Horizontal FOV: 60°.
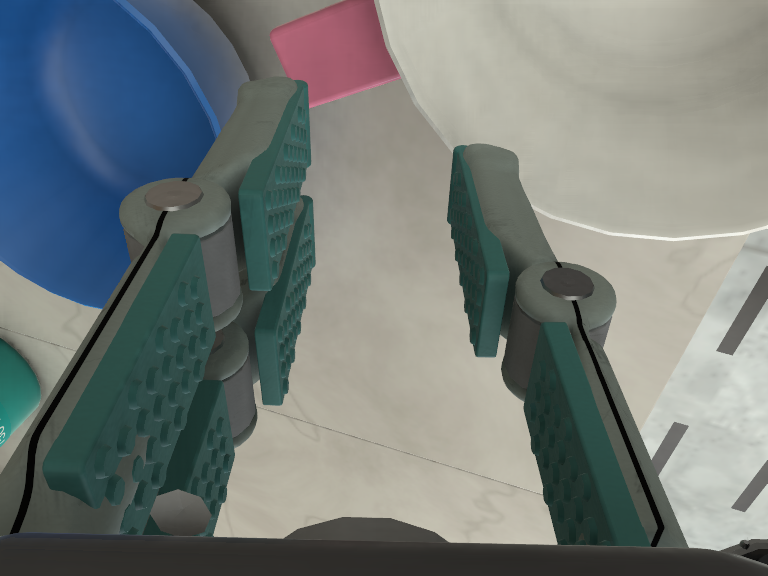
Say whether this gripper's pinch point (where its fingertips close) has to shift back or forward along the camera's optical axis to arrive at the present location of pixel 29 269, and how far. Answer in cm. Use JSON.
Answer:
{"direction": "forward", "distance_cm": 13.4}

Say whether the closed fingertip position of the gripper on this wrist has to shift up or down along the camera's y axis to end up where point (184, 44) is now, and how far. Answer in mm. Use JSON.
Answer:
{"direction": "up", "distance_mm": 60}

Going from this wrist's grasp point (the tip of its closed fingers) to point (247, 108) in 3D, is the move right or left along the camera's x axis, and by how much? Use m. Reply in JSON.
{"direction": "left", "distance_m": 0.024}

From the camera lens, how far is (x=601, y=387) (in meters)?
0.083

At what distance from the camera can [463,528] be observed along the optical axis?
0.383 m

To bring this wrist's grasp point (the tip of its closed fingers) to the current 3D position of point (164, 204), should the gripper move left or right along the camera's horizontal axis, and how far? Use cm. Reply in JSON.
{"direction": "left", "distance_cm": 2.8}

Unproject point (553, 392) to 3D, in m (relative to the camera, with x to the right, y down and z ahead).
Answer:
(0.022, 0.014, 0.087)

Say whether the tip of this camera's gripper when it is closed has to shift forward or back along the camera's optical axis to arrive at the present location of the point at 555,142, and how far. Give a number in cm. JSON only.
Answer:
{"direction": "forward", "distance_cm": 4.5}

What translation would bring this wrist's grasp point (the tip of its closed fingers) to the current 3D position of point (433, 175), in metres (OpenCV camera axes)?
(0.020, -0.031, 0.129)

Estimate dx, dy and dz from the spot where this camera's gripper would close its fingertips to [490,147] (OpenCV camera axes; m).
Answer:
(0.023, -0.016, 0.006)

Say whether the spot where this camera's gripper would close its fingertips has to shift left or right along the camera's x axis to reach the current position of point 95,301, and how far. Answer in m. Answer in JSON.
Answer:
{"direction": "left", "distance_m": 0.113}

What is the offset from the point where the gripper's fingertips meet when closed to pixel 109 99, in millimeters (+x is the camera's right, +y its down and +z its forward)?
(-114, -66, 146)

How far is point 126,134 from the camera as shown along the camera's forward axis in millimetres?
286

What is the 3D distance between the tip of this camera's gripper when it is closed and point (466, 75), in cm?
6.0

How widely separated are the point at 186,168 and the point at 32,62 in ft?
0.233

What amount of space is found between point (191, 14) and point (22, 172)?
10.9 centimetres

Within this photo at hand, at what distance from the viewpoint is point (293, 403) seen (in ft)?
1.185

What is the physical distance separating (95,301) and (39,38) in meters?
0.106

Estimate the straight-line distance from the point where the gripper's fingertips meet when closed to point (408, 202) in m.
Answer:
0.141

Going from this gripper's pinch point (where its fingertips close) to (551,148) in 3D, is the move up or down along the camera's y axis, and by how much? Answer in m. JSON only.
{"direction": "up", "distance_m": 0.024}
